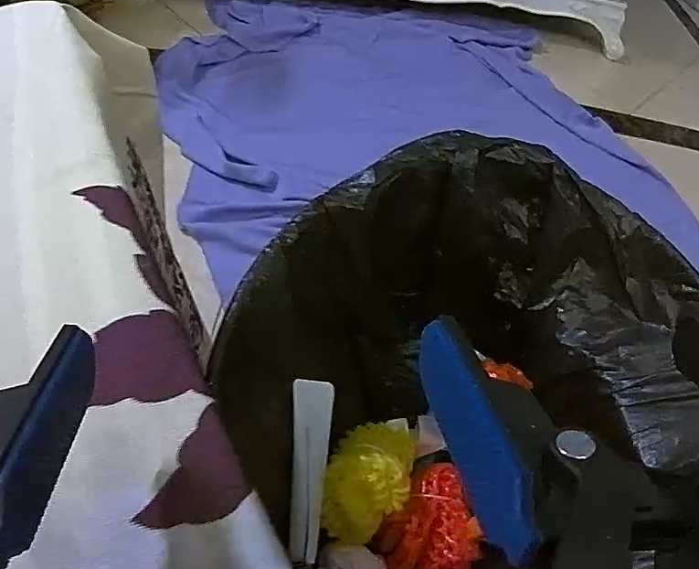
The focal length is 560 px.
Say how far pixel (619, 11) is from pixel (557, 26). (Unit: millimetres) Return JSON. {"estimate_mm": 217}
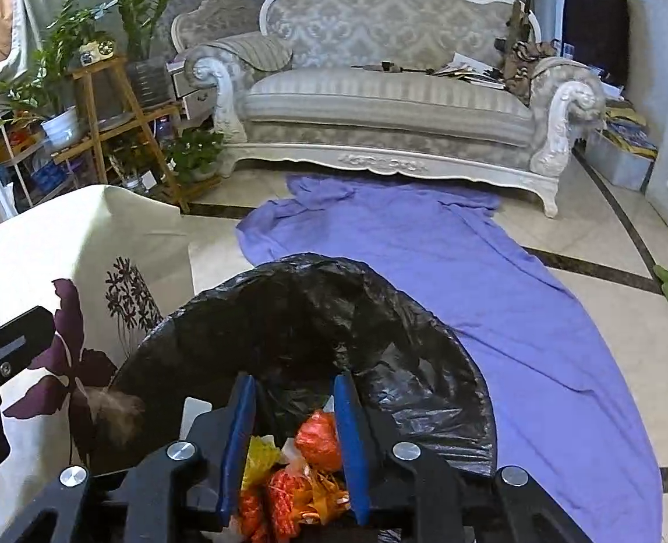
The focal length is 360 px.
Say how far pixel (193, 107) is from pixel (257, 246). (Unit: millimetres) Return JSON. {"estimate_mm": 1629}
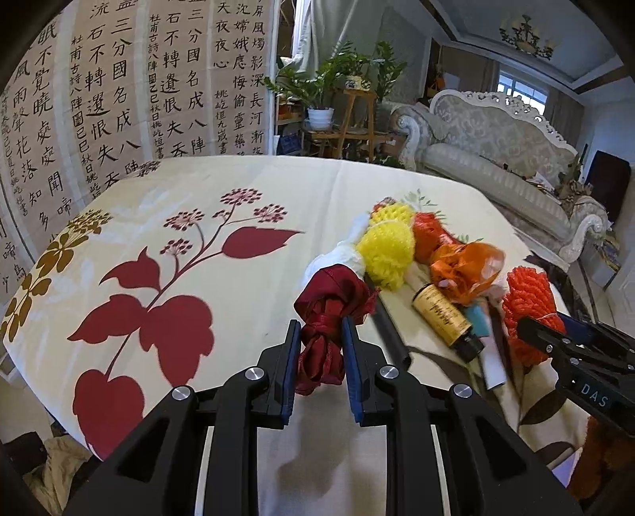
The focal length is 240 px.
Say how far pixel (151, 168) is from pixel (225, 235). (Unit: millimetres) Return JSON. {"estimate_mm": 366}
